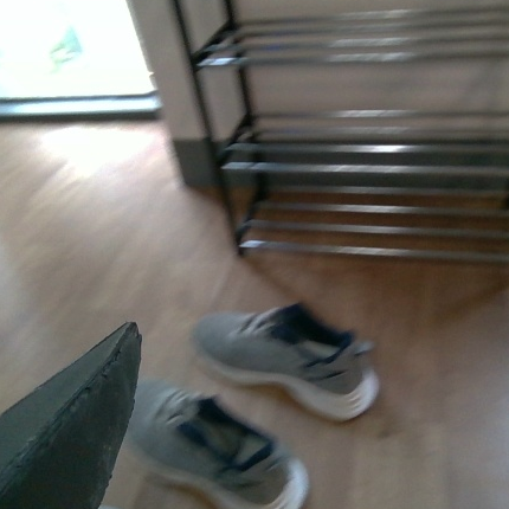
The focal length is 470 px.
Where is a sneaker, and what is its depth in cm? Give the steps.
Position in the image: (184, 436)
Opposite edges: (194, 488), (235, 418)
Span in pixels = √((235 - 194)² + (488 - 418)²) = 81 px
True span ≈ 9.1 cm
Distance from the camera = focal length · true span / span in pixels = 470 · 9.1 / 81 = 52.8 cm
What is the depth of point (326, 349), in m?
0.618
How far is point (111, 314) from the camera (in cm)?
79.1
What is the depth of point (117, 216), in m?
1.018
